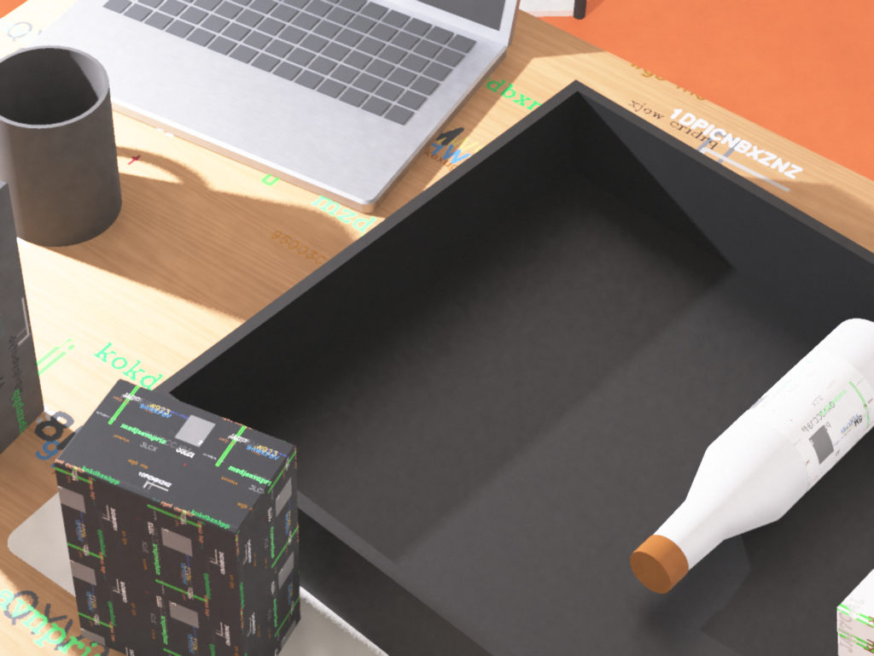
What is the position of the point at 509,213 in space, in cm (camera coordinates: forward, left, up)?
(144.3, -5.1, 8.0)

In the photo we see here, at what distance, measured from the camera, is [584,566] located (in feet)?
4.055

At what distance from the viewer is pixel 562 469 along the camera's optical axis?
4.223 feet

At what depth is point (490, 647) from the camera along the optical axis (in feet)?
3.635

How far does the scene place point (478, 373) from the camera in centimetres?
134.0

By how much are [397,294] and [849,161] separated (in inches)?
59.35

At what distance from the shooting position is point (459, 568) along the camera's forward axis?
1.232m

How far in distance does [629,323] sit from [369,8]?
1.192 ft

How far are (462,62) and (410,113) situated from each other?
71 millimetres

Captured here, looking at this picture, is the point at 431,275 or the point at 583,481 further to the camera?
the point at 431,275

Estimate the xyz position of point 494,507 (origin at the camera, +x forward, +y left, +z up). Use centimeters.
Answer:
(126.5, -3.5, -11.0)

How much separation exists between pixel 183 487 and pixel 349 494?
8.44 inches

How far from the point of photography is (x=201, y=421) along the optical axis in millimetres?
1100

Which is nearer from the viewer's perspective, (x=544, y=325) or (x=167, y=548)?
(x=167, y=548)

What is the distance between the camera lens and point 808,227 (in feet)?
4.398

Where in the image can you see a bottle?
(769,454)

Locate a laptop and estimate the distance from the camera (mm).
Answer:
(297,79), 1521 mm

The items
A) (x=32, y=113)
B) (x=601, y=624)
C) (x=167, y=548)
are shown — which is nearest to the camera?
(x=167, y=548)

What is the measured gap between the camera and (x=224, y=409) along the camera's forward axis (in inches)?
50.57
